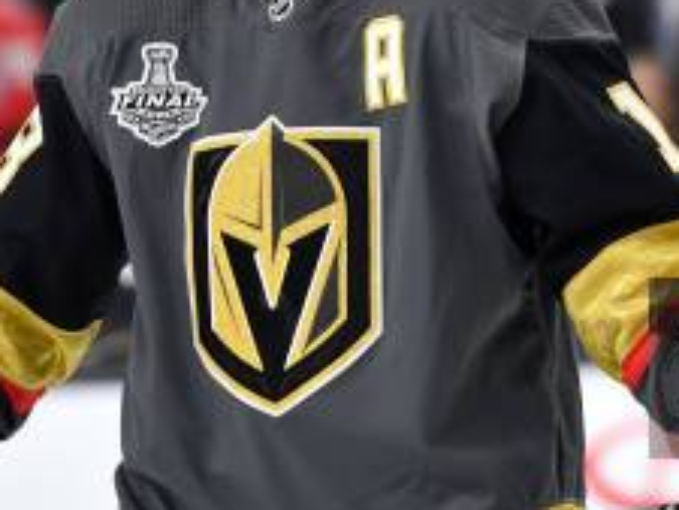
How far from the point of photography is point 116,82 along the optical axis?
5.92 metres

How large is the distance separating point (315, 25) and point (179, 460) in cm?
44

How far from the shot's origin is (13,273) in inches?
238

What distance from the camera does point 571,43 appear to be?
226 inches

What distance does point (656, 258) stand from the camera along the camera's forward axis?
565cm

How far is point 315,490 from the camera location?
5.72 meters

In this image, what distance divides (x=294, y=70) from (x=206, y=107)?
0.09 meters

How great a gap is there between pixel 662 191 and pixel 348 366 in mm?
339

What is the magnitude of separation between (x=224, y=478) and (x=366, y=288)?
0.23m

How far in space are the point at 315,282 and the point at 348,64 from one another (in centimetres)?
21

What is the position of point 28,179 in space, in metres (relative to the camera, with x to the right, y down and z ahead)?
(-0.31, -0.08, 6.05)

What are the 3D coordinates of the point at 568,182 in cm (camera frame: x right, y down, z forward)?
(21, -7, 567)

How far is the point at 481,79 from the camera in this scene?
5717mm

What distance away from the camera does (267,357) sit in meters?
5.76

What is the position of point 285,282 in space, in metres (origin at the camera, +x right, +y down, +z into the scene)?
(-0.05, 0.03, 5.77)

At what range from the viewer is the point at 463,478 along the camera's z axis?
5.70 metres

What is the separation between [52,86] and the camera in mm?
6039

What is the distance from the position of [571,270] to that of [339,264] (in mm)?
227
